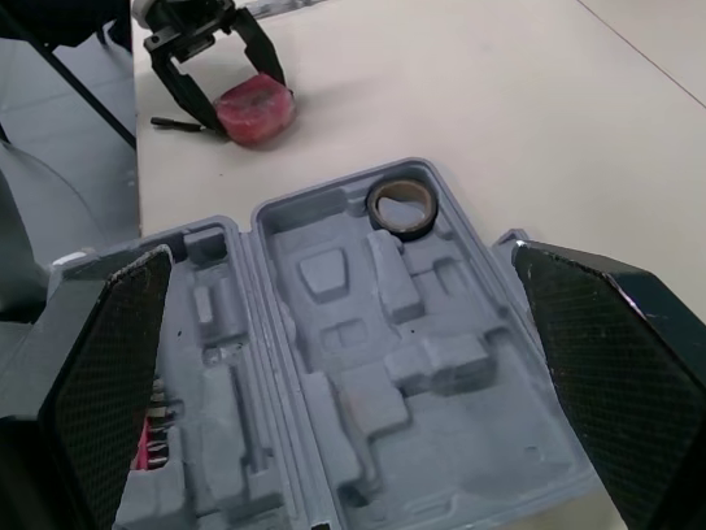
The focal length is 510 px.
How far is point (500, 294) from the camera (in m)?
0.264
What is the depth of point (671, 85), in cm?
35.6
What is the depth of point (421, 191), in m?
0.319
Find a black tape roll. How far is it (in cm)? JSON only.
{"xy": [404, 191], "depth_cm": 32.5}
